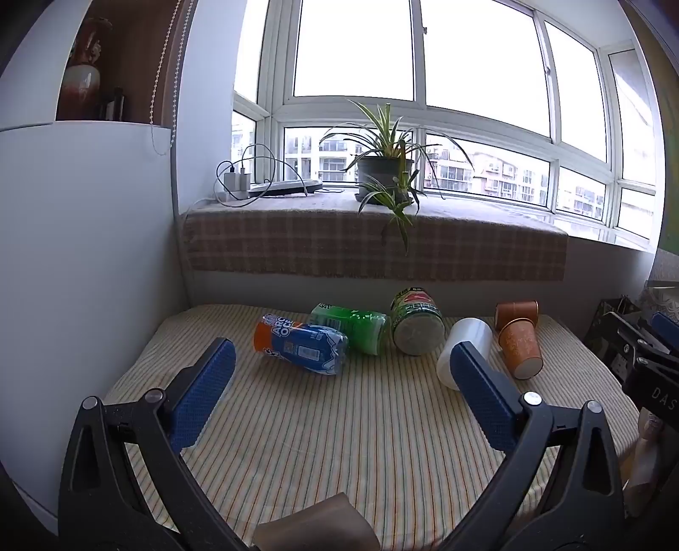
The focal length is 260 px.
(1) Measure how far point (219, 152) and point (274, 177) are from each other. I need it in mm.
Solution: The distance is about 546 millimeters.
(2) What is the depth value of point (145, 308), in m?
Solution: Close to 0.404 meters.
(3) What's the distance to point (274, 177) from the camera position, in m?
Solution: Approximately 1.184 meters.
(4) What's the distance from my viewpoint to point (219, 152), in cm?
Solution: 64.9 centimeters, roughly.
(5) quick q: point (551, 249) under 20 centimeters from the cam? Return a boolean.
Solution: False
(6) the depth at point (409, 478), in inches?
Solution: Roughly 7.7 inches from the viewpoint.
